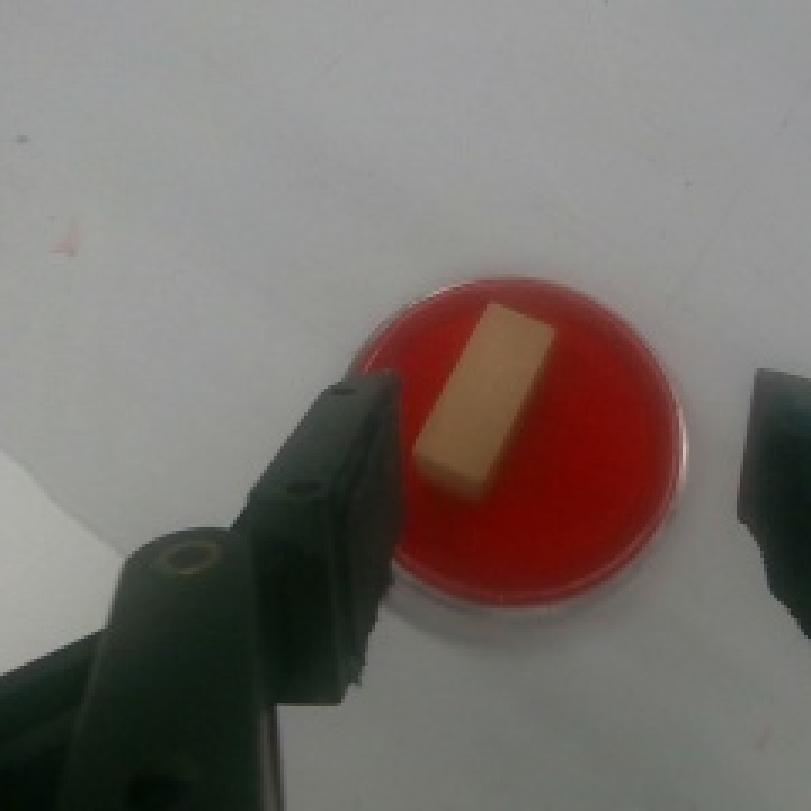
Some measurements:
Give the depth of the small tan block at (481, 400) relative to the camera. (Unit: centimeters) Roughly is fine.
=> 14
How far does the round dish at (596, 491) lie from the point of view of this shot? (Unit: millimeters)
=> 161
